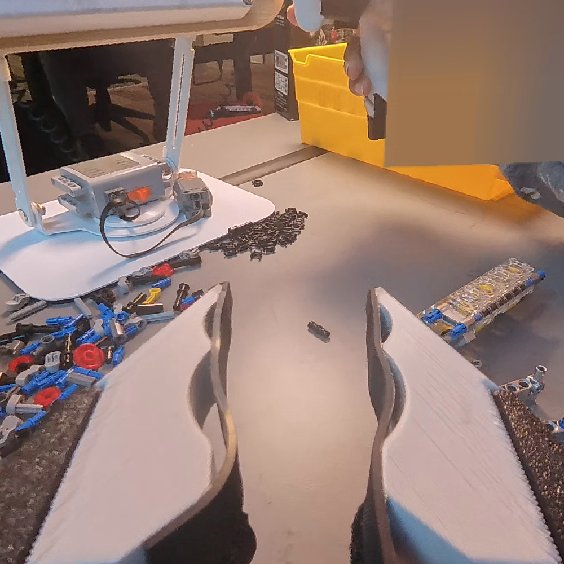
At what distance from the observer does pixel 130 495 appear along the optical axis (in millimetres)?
69

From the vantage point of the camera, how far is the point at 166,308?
0.316 metres

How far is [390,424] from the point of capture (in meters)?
0.094

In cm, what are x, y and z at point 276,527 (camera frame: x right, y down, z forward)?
(-0.2, 10.5, 18.0)

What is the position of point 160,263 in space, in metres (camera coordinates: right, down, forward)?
(-0.092, -0.010, 0.361)

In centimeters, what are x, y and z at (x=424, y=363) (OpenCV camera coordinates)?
(3.2, 1.9, 9.8)

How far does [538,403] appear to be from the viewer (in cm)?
23.5

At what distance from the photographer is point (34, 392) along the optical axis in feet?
0.813

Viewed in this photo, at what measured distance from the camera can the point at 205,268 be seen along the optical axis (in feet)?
1.176

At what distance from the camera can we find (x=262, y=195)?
1.559ft

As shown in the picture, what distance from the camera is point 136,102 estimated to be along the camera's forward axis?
314.8 centimetres

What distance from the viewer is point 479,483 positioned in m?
0.069
